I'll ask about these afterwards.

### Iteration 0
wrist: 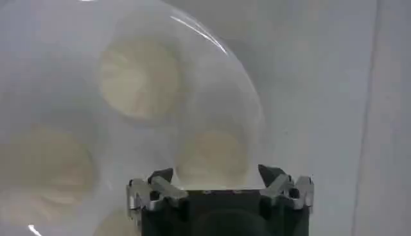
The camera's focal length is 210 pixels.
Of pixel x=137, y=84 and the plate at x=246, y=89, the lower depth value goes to pixel x=137, y=84.
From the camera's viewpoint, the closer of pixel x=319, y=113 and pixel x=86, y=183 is pixel x=86, y=183.
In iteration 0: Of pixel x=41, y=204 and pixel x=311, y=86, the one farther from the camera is pixel x=311, y=86.
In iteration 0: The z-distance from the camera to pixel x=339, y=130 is 315 mm.

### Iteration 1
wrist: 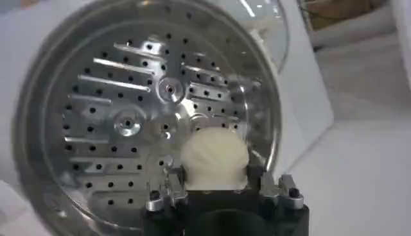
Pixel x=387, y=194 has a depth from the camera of 408 mm.
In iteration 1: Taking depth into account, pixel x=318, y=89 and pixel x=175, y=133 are 579 mm apart.

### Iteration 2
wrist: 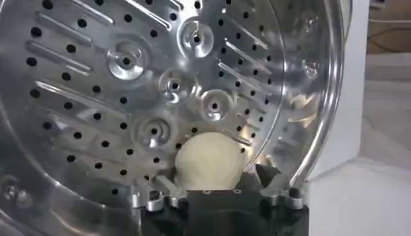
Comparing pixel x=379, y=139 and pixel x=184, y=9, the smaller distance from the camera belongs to pixel x=184, y=9.
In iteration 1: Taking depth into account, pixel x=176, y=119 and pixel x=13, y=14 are 309 mm apart.
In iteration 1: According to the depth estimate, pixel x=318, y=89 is 696 mm from the camera.
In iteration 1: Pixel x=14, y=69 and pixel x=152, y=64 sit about 231 mm from each other.
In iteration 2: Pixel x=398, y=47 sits 1202 mm from the camera.
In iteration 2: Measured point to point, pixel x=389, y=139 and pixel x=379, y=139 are 27 mm apart.
